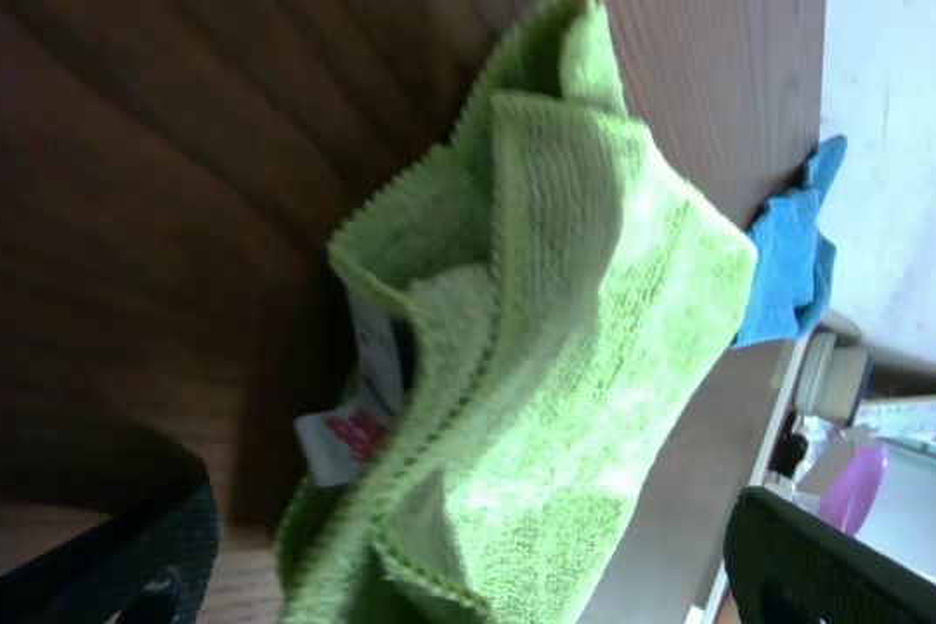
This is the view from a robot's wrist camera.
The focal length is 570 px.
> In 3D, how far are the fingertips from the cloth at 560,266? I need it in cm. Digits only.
4.7
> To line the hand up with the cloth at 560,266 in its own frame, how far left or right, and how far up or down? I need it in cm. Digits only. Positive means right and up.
1.9, 3.5
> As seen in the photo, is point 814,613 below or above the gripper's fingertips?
below
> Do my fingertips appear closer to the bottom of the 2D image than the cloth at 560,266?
yes
